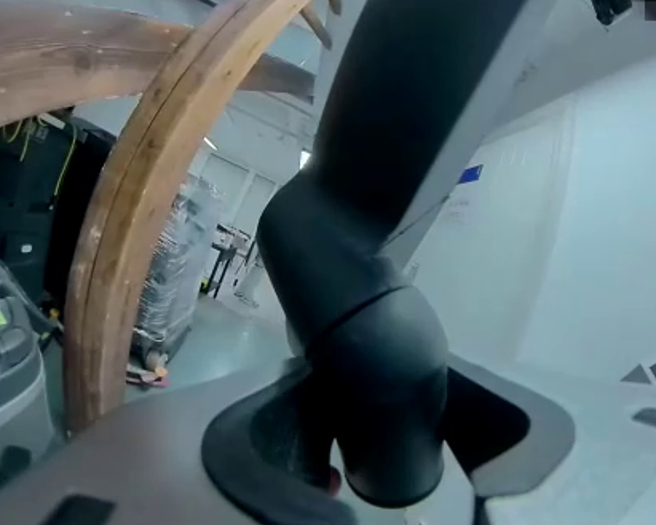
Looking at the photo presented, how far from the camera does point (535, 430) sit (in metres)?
0.04

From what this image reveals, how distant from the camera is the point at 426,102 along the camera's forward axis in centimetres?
5.8

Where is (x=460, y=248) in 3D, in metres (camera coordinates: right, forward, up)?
(0.697, 1.147, 0.068)

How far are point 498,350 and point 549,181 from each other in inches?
29.00

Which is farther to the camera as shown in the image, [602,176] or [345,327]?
[602,176]

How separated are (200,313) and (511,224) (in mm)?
2518

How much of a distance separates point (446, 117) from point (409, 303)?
6.8 centimetres

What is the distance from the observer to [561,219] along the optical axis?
0.61 m

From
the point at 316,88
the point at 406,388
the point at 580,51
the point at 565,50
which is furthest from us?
the point at 316,88

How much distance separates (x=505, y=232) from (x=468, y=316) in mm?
422

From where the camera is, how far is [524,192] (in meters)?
0.81

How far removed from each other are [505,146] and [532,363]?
3.756 feet

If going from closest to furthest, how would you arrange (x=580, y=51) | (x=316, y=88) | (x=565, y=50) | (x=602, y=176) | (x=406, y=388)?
(x=406, y=388) < (x=602, y=176) < (x=580, y=51) < (x=565, y=50) < (x=316, y=88)

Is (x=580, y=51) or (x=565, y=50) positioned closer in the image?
(x=580, y=51)

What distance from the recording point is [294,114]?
2.81 meters

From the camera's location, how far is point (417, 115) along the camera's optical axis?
6.2cm

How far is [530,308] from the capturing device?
25.83 inches

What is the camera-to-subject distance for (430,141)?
0.06m

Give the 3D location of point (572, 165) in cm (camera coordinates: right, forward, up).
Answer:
(94.0, 59.0, 37.6)

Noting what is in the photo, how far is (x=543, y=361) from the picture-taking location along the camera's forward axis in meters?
0.55

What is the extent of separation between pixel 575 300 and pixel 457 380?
82.9 centimetres

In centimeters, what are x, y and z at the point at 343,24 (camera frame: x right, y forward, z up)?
(1.1, 112.4, 149.0)

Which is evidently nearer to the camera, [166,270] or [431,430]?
[431,430]
